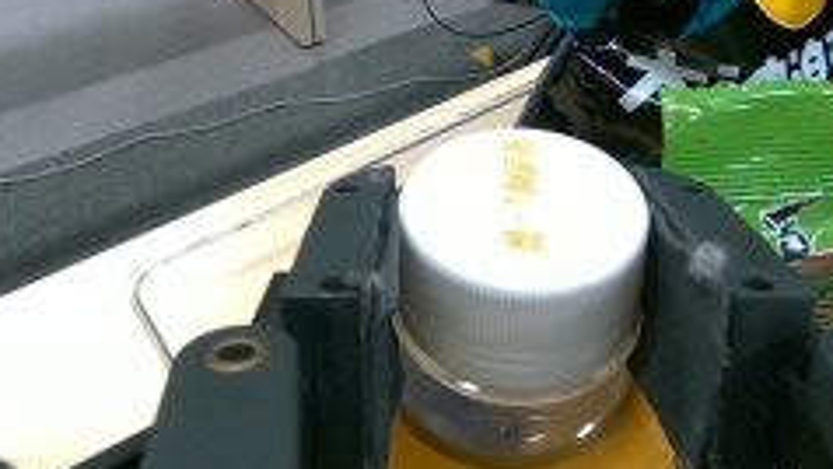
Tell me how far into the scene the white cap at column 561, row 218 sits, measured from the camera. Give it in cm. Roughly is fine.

9cm

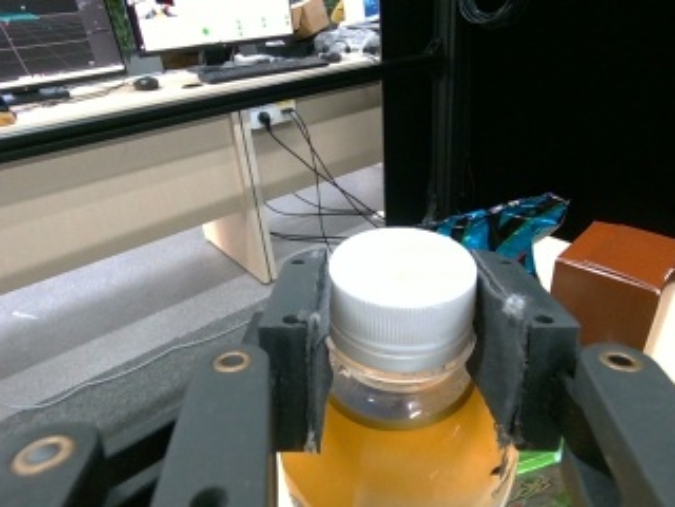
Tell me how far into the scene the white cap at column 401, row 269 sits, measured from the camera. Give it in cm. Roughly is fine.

9cm

